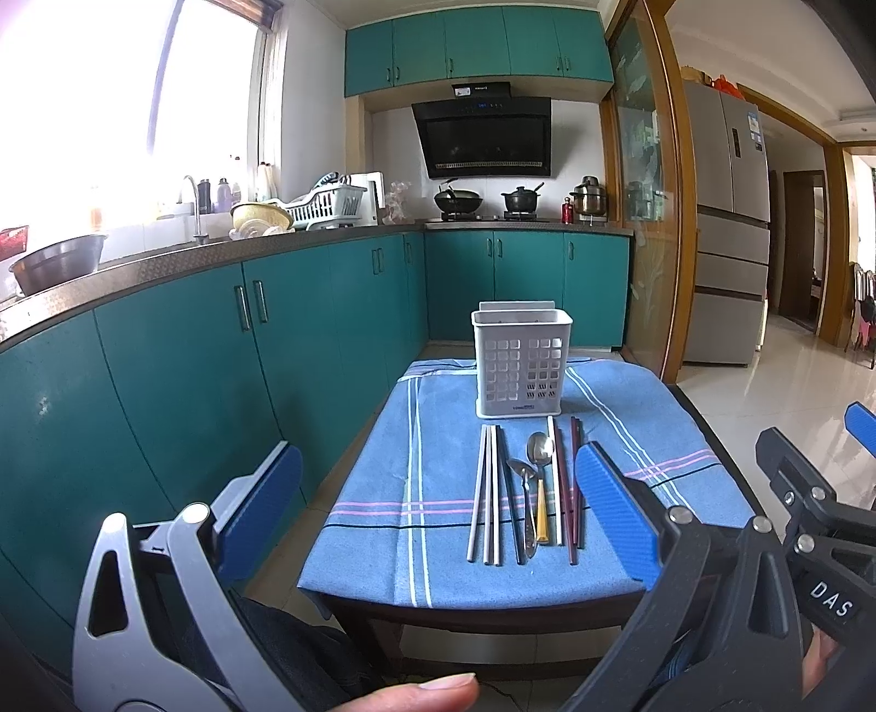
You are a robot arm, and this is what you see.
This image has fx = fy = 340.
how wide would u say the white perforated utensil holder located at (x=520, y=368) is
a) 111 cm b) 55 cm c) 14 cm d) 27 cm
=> c)
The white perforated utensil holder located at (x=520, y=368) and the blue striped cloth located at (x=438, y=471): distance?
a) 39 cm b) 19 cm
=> b)
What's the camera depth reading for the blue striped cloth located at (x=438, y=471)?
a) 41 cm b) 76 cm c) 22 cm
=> a)
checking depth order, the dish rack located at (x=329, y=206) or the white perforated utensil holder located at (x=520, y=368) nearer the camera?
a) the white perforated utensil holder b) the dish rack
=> a)
